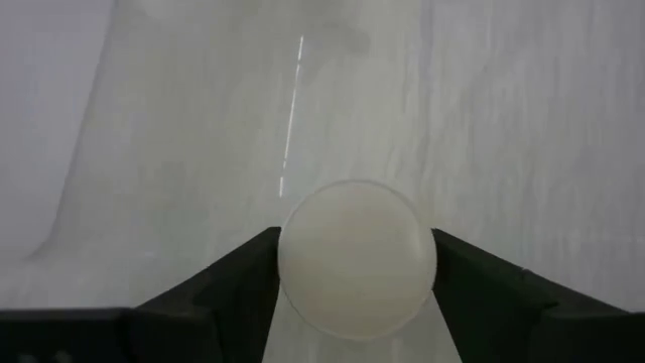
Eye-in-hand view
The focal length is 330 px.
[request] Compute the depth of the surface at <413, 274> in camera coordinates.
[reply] 8.6 centimeters
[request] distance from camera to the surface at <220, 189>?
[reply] 16.2 centimeters
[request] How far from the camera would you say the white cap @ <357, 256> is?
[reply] 8.7 centimeters
